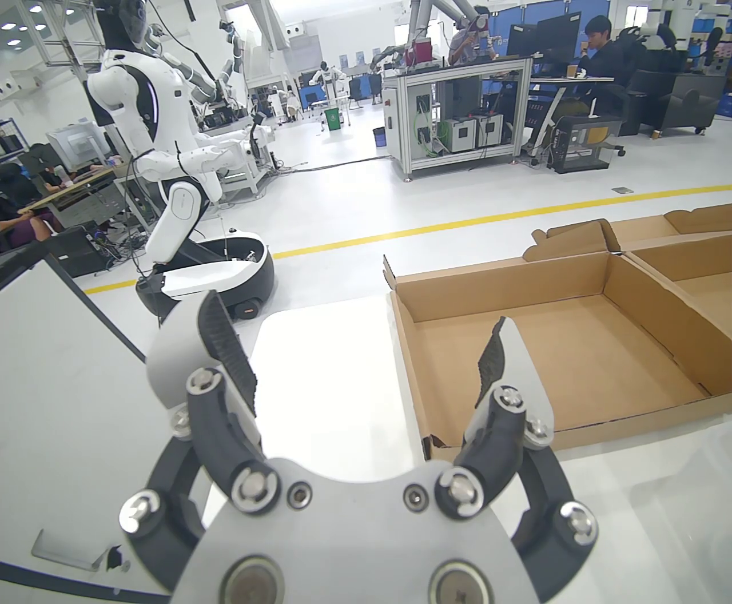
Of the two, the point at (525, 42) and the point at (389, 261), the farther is the point at (525, 42).
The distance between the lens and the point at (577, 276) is 0.38 m.
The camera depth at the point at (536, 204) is 2.06 m.
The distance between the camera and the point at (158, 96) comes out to 1.01 m.
